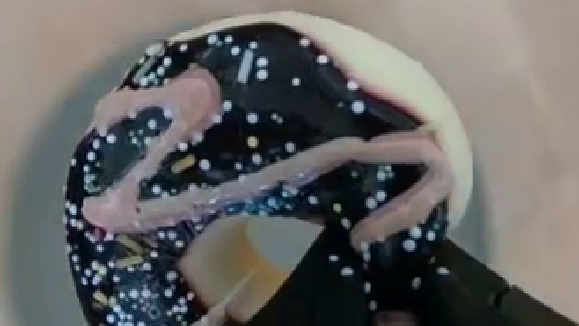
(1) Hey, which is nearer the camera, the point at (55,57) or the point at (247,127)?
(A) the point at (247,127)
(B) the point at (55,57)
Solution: (A) the point at (247,127)
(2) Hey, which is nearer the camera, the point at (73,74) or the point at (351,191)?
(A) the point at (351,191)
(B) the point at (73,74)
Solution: (A) the point at (351,191)
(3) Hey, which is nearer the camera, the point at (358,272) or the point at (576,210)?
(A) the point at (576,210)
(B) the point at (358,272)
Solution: (B) the point at (358,272)
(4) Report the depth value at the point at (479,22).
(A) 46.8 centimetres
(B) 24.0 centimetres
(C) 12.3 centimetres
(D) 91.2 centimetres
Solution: (B) 24.0 centimetres
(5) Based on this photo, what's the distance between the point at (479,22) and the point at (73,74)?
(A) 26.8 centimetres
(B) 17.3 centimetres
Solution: (B) 17.3 centimetres
